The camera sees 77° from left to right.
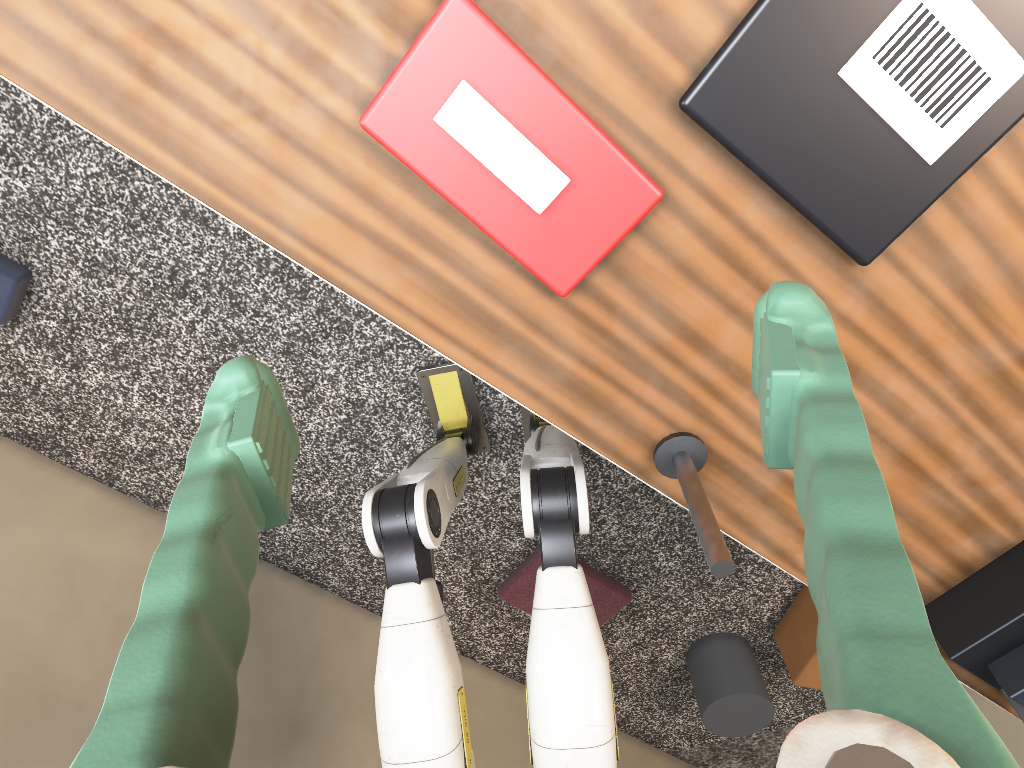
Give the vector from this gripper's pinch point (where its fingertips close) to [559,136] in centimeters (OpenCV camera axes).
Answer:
(2.9, -15.2, 23.1)

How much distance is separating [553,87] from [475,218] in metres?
0.094

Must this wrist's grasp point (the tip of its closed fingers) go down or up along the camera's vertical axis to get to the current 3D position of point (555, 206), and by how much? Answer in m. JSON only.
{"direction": "up", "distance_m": 0.114}

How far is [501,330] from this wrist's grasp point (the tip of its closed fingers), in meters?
0.312

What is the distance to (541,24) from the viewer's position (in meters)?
0.388

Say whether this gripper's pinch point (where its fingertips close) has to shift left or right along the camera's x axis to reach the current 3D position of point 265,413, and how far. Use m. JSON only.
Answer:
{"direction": "left", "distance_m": 0.060}

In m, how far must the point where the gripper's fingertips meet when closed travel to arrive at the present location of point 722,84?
0.308

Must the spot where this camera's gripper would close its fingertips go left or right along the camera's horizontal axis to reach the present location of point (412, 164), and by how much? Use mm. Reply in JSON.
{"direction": "left", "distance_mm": 64}

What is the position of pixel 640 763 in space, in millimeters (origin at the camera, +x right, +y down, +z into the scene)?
(376, 1110, 1897)

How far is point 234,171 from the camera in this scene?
43.0 centimetres

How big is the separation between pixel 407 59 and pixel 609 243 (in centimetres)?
17.1

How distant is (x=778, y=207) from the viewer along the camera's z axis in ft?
1.445

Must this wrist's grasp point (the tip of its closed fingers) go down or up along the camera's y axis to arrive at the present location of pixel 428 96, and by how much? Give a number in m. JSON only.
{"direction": "up", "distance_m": 0.173}

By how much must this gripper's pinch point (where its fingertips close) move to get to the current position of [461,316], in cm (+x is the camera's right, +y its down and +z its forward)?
(-3.8, -4.7, 30.4)

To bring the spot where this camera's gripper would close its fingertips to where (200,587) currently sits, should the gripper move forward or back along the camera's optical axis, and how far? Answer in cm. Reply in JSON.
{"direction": "back", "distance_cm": 7.0}

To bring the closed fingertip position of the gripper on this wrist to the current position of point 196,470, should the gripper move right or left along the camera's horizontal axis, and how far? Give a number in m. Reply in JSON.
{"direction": "left", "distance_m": 0.067}

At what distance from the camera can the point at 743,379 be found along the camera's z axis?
506 mm

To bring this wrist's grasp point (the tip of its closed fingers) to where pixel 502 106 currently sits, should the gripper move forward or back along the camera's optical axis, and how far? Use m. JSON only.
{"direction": "forward", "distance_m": 0.223}

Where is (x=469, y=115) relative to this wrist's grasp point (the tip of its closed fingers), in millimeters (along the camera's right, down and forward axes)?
(-27, -163, 224)

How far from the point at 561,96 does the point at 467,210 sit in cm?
9.2
